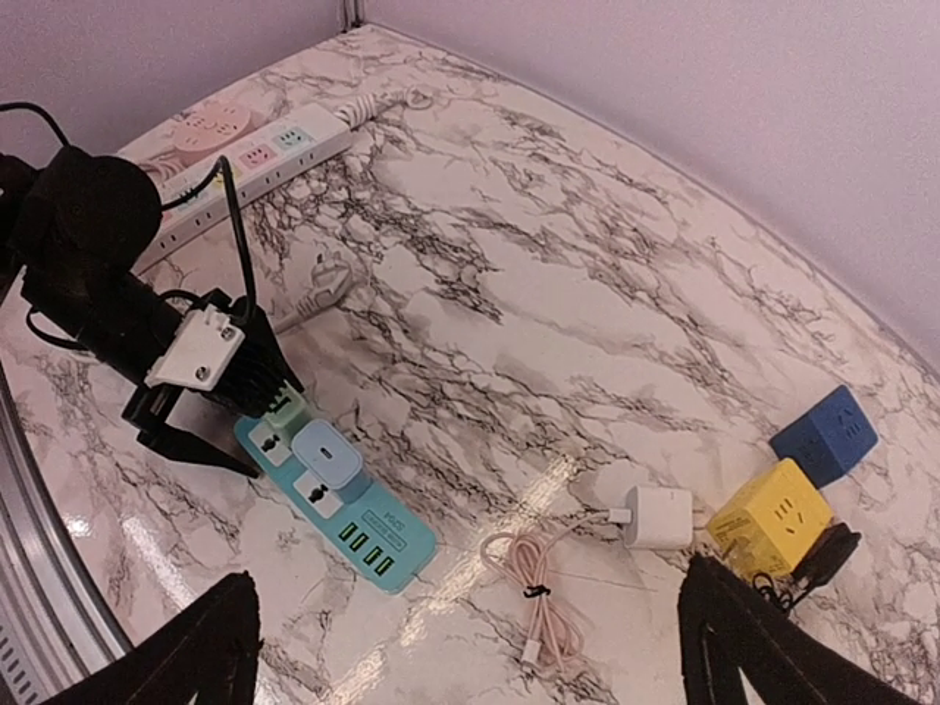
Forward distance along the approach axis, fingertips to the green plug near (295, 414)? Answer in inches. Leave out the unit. 7.1
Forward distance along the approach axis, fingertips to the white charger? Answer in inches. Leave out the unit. 6.6
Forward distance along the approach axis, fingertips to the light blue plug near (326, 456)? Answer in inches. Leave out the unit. 6.4
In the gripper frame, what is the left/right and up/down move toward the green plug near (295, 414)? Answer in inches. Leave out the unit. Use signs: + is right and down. (-3.8, 2.9)
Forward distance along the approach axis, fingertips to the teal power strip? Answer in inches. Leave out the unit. 6.1
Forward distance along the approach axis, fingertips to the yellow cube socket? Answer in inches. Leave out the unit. 5.5
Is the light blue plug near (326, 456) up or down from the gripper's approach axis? down
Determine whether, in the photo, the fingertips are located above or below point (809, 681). above
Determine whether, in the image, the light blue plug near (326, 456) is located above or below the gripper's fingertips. above
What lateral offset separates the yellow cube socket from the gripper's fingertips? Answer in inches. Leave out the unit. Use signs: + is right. 8.1
